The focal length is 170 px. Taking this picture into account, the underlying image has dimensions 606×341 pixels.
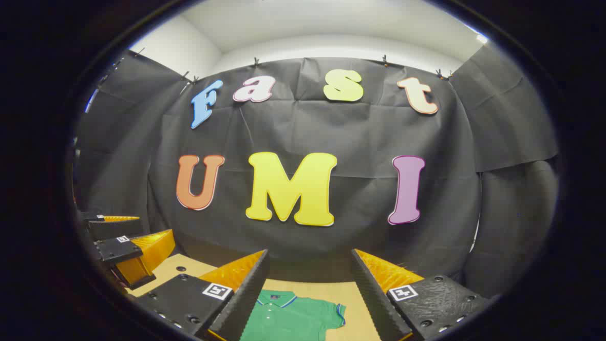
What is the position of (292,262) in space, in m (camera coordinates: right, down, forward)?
(-0.048, 0.416, 0.565)

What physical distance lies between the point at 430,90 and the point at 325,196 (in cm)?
101.7

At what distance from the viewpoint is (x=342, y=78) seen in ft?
2.603

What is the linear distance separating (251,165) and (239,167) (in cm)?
6.3

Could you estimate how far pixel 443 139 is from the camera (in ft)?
1.940

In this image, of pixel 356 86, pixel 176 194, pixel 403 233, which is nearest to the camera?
pixel 403 233

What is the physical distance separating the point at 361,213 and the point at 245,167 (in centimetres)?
51.7

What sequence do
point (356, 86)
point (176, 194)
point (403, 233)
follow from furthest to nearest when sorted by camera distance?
point (356, 86)
point (176, 194)
point (403, 233)

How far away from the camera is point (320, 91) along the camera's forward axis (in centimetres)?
77.3

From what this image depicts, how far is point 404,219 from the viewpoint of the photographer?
0.544m

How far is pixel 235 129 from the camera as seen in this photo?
73.2 centimetres

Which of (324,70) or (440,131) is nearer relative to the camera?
(440,131)

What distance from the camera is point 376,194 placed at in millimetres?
582

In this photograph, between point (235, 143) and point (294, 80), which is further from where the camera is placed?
point (294, 80)

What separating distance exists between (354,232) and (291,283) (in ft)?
1.313

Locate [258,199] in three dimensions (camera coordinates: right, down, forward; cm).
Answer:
(-17.7, 12.6, 62.6)

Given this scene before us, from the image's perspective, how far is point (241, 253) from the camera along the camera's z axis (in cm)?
57.5

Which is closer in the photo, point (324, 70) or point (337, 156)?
point (337, 156)

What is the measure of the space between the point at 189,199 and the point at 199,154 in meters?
0.255

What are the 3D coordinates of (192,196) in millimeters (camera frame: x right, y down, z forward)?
(-530, 132, 646)

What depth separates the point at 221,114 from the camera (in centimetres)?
77.5

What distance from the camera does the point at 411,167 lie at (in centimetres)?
57.6

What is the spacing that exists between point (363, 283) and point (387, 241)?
59.8 centimetres
